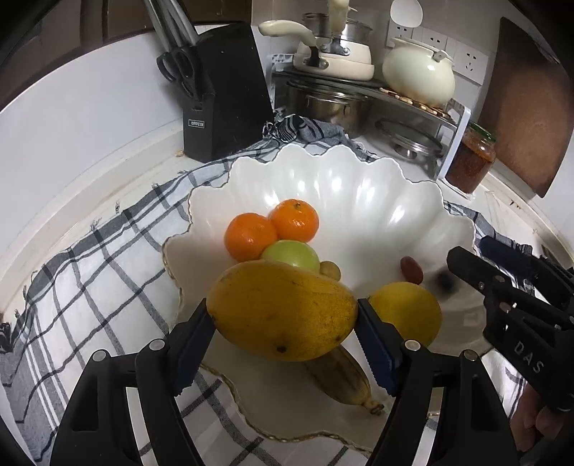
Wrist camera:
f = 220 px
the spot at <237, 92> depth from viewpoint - 27.3 centimetres
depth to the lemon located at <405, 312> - 13.0 centimetres
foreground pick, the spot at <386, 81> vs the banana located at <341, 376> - the banana located at <341, 376>
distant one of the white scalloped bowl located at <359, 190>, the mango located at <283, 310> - the white scalloped bowl
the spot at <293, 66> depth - 37.5 centimetres
